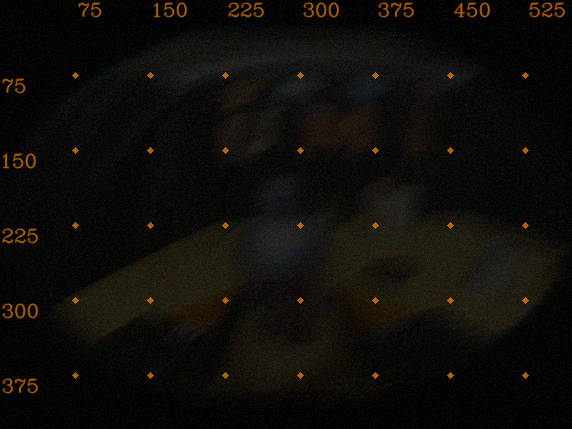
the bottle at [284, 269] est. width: 7 cm
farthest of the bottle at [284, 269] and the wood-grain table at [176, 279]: the wood-grain table
